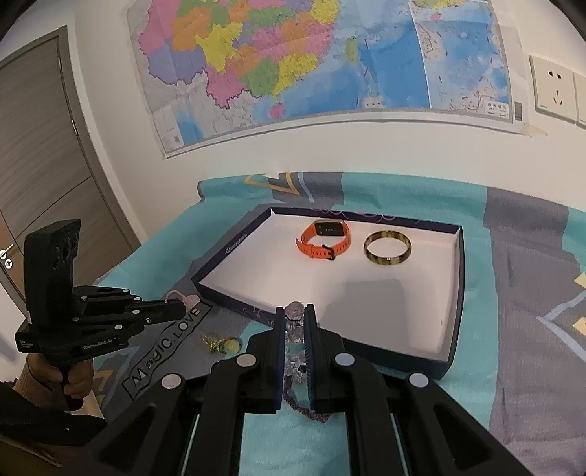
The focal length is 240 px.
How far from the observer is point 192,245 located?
427 mm

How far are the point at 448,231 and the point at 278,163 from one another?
0.360 meters

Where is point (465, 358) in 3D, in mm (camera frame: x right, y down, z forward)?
(149, 100, 148)

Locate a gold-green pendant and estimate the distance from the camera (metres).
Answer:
(223, 343), 0.221 metres

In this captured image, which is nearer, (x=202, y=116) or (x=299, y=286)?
(x=299, y=286)

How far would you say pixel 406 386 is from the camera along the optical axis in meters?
0.060

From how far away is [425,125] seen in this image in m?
0.299

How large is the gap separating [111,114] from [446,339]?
4.409 feet

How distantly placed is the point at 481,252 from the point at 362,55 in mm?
325

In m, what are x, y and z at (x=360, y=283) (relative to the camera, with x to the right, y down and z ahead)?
(0.074, 0.050, 0.254)

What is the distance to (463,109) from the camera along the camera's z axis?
9.75 inches

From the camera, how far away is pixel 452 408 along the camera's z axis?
0.045 metres

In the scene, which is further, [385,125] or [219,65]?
[219,65]

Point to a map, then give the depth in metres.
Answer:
[291,50], 0.326 metres

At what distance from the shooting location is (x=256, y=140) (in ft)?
1.605

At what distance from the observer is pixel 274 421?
152mm

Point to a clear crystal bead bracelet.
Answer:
[294,337]

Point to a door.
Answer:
(28, 160)

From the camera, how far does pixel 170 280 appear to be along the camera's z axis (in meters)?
0.352

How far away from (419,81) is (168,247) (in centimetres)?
53.8
